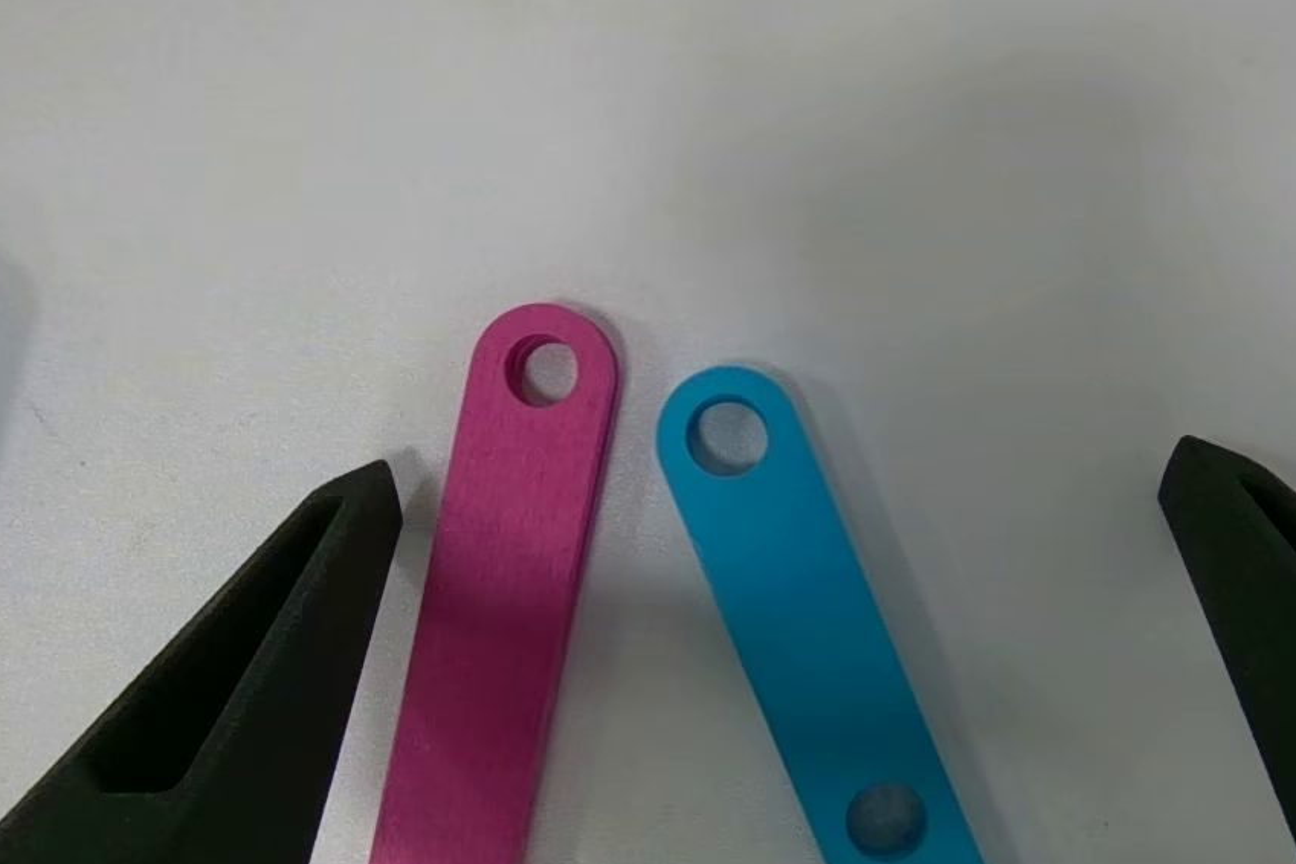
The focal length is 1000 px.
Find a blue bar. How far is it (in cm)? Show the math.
Location: (840, 702)
Opposite edges: (780, 753), (917, 697)
Size in pixels = √((917 - 780)² + (753 - 697)²) = 148 px
Real size ≈ 1.8 cm
Depth = focal length × real size / size in pixels = 1000 × 1.8 / 148 = 12.2 cm
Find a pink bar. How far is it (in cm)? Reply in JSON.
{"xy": [489, 689], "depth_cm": 12.3}
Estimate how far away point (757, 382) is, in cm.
12.3
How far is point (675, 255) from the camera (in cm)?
13.0
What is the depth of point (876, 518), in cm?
12.8
